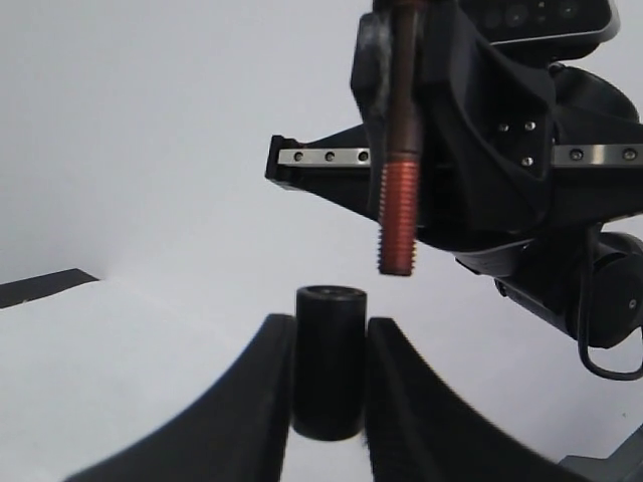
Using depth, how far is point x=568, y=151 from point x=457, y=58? approx. 73 millimeters
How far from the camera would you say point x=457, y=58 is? approx. 116 millimeters
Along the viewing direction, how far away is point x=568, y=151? approx. 166 millimeters
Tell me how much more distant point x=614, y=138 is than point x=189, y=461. approx. 104 millimeters
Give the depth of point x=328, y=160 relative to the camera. approx. 208 millimeters
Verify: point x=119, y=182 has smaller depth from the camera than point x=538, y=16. no
